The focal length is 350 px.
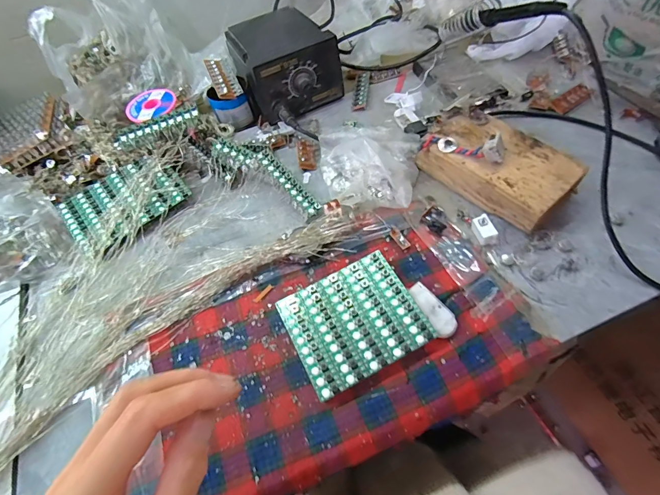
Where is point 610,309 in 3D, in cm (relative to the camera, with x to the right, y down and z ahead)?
(24.1, 5.3, 30.7)

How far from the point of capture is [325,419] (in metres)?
0.283

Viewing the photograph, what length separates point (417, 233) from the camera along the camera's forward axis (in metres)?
0.361

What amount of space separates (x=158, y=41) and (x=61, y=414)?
467mm

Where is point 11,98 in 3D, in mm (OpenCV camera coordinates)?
(-483, -226, 533)

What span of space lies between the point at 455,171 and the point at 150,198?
1.120 ft

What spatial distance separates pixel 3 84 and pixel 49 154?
0.558ft

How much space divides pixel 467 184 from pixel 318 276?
181mm

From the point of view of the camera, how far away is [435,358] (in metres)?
0.296

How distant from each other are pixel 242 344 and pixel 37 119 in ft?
1.432

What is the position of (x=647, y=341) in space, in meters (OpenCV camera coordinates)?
(0.541, 0.160, 0.608)

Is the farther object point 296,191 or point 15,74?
point 15,74

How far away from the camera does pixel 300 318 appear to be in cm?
31.2

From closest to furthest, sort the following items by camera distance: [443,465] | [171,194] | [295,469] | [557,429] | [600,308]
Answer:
[295,469]
[600,308]
[443,465]
[171,194]
[557,429]

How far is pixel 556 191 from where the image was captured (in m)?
0.330

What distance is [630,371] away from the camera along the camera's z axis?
68.6cm

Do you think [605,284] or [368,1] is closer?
[605,284]

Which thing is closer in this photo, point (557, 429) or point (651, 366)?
point (651, 366)

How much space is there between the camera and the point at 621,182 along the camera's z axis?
0.373 m

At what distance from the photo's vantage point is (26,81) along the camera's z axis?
523 millimetres

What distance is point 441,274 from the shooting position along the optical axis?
1.103 feet

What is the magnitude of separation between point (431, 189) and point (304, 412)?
0.862ft

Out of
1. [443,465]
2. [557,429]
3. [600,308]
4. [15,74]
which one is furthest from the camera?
[557,429]
